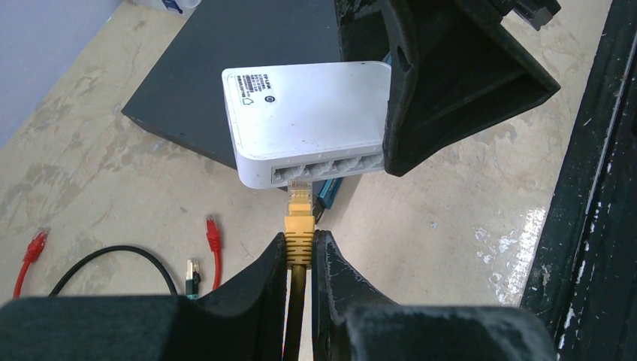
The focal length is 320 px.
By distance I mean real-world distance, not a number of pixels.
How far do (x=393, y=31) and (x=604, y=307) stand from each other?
1.087 ft

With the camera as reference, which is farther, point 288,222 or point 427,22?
point 288,222

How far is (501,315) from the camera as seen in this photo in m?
0.03

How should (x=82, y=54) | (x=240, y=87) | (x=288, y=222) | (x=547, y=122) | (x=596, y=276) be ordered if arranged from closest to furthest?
(x=288, y=222), (x=240, y=87), (x=596, y=276), (x=547, y=122), (x=82, y=54)

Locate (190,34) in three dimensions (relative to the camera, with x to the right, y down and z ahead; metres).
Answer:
(-0.180, -0.201, 0.432)

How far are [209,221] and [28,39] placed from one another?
0.40 m

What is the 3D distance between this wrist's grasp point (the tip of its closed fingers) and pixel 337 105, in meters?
0.07

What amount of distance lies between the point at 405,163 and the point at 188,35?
39.9 cm

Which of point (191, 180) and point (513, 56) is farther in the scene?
point (191, 180)

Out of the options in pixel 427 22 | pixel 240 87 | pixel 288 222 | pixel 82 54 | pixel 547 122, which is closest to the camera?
pixel 427 22

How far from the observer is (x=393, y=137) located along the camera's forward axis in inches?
5.58

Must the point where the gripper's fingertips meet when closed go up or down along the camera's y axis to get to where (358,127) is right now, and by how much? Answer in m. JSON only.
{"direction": "up", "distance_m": 0.052}

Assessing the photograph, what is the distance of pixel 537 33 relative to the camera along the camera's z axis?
39.7 centimetres

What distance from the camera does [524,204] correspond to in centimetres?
33.0

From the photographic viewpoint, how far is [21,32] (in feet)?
1.49

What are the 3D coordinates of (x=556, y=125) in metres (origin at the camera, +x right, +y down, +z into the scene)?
(0.258, -0.063, 0.353)

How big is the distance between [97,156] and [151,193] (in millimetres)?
113

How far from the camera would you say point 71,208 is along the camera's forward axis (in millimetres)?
419

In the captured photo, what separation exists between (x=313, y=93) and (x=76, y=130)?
462 mm

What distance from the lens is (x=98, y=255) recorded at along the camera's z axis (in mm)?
386

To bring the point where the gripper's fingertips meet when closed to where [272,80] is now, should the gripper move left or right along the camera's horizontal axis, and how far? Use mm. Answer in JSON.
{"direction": "left", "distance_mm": 20}

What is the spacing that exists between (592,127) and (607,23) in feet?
0.48

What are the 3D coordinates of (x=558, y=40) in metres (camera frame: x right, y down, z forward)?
(0.286, -0.174, 0.389)

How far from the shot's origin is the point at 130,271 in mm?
374

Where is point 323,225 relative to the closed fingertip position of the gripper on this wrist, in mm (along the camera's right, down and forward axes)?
(8, 22, 208)

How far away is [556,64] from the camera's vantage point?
0.38 meters

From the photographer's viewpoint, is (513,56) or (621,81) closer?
(513,56)
